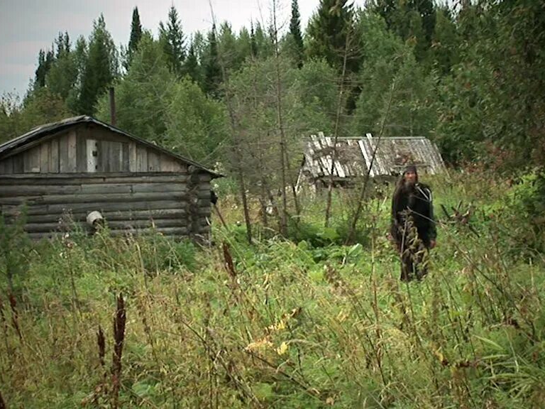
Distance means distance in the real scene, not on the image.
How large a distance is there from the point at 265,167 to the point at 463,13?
24.9 ft

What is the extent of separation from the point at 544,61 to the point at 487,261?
16.7 ft

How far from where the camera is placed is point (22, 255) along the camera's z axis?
7.26 m

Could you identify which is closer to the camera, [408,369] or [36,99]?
[408,369]

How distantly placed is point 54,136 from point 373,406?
507 inches

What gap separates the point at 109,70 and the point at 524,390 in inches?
2413

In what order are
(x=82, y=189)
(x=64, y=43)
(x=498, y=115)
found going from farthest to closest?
(x=64, y=43)
(x=82, y=189)
(x=498, y=115)

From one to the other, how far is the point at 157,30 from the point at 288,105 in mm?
53619

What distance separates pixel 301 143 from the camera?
17.5m

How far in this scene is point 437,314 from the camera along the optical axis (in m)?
4.14

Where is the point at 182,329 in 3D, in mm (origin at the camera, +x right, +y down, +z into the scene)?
(-583, 807, 4505)

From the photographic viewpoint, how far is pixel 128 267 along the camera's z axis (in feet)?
25.7

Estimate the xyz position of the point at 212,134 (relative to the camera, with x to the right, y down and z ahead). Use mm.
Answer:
(-3752, -4378, 43738)

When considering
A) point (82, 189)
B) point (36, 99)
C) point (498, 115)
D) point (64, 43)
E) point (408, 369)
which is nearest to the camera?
point (408, 369)

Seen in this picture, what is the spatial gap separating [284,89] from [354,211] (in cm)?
351

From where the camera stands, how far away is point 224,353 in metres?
4.42

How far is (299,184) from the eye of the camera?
2013 cm

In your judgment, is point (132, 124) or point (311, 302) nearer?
point (311, 302)

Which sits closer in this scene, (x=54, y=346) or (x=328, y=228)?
(x=54, y=346)

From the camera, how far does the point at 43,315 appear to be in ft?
20.5

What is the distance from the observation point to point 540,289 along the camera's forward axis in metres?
5.18

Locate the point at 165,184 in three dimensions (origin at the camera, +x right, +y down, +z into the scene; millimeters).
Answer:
(-2512, -476, 16462)

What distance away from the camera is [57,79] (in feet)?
214
